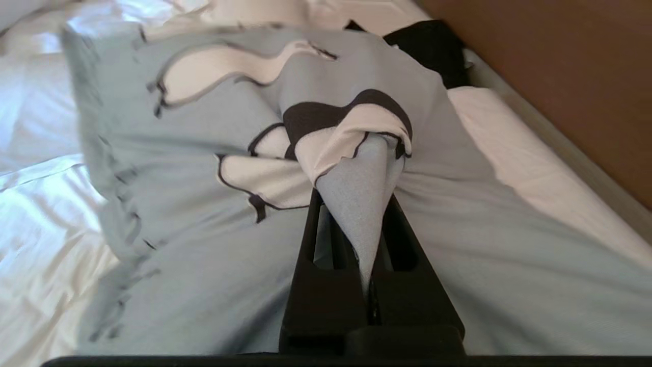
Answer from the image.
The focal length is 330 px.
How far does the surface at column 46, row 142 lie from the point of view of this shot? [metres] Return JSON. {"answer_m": 0.826}
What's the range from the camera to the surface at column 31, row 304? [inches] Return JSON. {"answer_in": 25.0}
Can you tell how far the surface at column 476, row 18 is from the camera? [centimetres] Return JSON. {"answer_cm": 111.8}
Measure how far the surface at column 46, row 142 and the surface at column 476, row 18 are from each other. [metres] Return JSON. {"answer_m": 1.338}
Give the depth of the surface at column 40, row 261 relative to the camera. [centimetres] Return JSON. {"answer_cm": 69.9}
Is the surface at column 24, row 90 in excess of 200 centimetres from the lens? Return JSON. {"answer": false}
